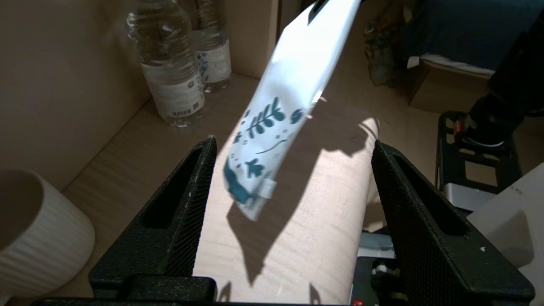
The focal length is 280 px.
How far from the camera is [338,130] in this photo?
41.8 centimetres

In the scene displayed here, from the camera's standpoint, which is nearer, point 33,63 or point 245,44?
point 33,63

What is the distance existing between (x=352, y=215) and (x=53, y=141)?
35.8 cm

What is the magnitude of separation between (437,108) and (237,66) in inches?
56.20

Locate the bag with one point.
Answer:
(276,114)

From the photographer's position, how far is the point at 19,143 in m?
0.270

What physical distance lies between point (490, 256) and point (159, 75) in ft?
1.142

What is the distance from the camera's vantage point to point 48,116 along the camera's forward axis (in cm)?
28.8

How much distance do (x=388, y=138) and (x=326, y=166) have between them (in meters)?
1.179

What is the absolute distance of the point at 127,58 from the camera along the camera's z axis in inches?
14.30

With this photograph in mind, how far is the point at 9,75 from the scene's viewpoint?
0.796ft

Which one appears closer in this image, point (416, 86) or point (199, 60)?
point (199, 60)

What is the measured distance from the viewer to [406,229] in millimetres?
92

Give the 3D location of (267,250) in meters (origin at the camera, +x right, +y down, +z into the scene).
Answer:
(-0.007, 0.104, 0.306)

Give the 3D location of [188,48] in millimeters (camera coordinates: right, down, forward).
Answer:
(-102, -130, 328)

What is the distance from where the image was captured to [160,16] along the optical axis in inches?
11.65

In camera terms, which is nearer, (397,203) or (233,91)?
(397,203)

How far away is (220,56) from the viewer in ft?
1.328
